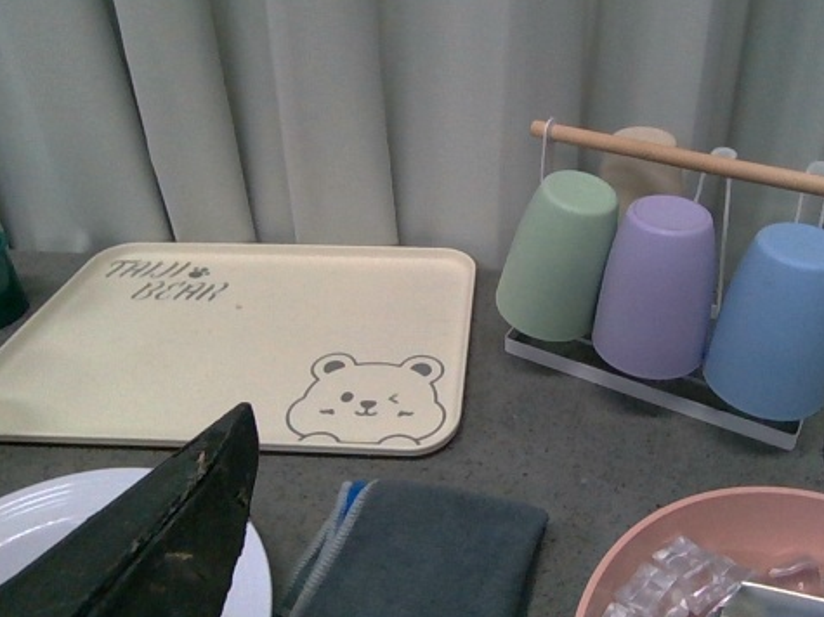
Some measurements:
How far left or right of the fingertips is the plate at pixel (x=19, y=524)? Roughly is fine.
Probably 27 centimetres to the left.
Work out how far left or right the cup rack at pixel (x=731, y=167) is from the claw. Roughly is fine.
17 centimetres to the right to line up with the cup rack at pixel (x=731, y=167).
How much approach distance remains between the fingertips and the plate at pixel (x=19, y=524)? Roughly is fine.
About 19 centimetres, forward only.
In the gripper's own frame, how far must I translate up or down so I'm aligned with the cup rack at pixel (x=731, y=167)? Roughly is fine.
For the arm to point straight at the cup rack at pixel (x=731, y=167), its up/down shift in the gripper frame is 11 centimetres down.
